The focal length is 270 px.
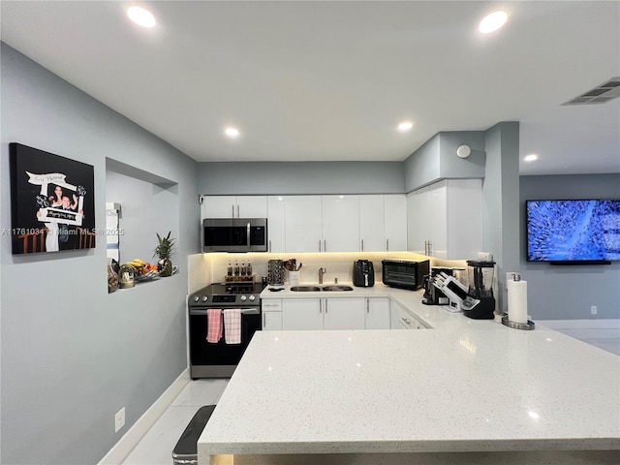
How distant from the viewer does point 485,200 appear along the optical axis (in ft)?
8.13

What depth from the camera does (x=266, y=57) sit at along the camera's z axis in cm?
137

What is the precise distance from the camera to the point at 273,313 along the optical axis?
10.4 feet

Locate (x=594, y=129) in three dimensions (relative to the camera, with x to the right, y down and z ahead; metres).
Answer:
(2.60, -0.94, 2.47)

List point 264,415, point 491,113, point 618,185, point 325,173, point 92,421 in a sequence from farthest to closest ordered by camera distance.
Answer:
1. point 618,185
2. point 325,173
3. point 491,113
4. point 92,421
5. point 264,415

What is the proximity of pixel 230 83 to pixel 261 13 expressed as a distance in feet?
1.95

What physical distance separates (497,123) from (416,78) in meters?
1.20

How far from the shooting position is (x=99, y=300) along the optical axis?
70.9 inches

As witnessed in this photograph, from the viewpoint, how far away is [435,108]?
198cm

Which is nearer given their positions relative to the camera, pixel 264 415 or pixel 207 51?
pixel 264 415

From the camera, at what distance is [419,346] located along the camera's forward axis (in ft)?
5.18

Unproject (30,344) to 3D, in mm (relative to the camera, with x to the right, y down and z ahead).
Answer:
(-1396, 559, 1351)

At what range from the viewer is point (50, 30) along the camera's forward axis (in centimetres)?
117

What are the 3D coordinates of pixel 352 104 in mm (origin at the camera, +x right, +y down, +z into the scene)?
(296, -901, 1897)

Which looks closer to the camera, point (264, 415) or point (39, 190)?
point (264, 415)

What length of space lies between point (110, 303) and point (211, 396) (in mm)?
1557

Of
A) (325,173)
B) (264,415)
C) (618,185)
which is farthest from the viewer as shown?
(618,185)

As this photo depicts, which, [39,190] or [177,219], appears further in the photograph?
[177,219]

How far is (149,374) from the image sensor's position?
7.82 ft

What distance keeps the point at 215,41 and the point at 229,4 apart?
23 centimetres

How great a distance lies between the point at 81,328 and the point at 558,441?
233 centimetres

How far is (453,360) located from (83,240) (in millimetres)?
2224

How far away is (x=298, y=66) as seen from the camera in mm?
1442
